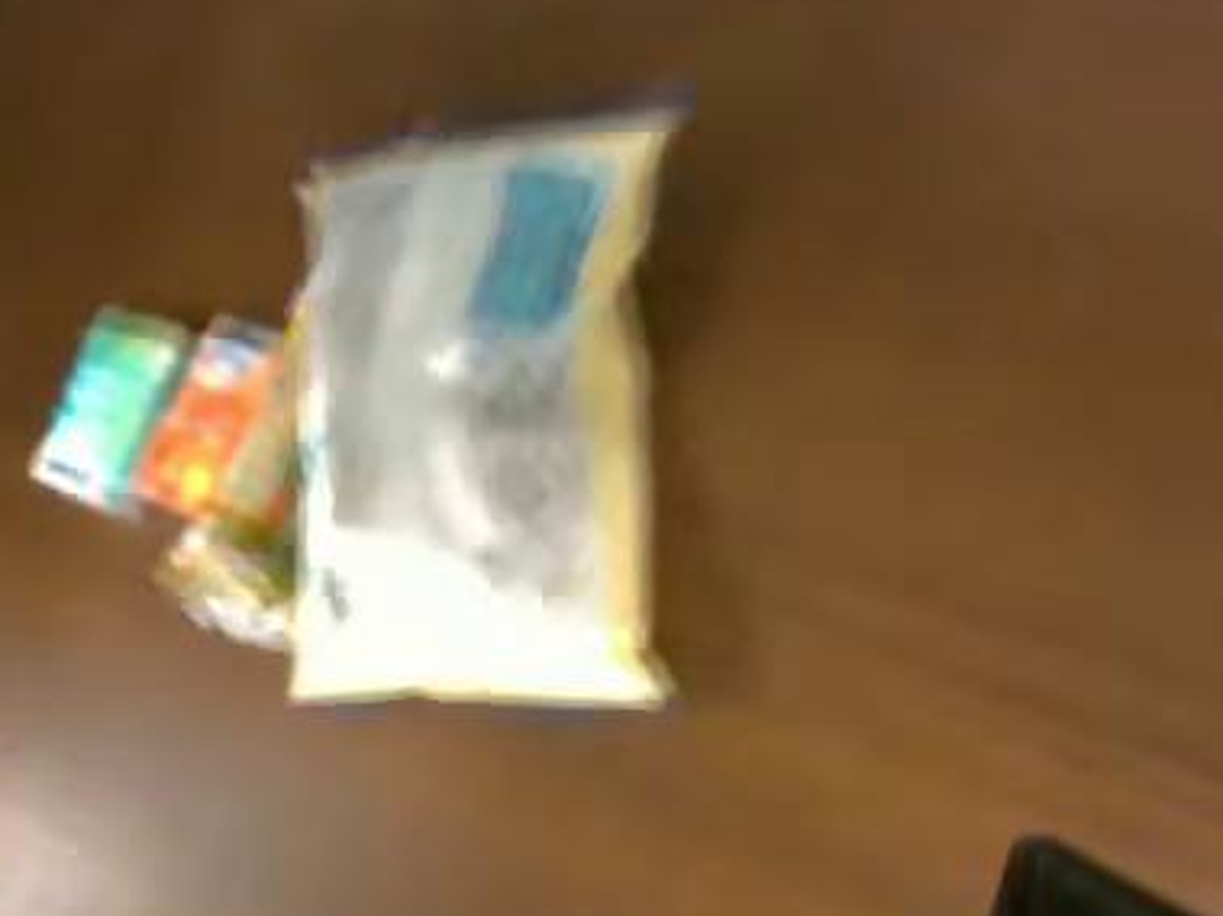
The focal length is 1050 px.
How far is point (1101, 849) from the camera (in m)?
0.29
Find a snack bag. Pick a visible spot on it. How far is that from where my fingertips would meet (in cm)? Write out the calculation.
Where the fingertips would meet: pixel (478, 887), depth ≈ 9.5 cm
Snack bag: pixel (472, 411), depth ≈ 34.8 cm
Ahead = object depth − fingertip depth = 34.8 − 9.5 = 25.3 cm
Right of the fingertips ≈ -0.3 cm
Down from the fingertips ≈ -6.5 cm
Straight-line distance = √(ahead² + right² + down²) = √(25.3² + (-0.3)² + (-6.5)²) = 26.1 cm
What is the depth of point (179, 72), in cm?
55.1
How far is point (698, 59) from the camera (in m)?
0.42
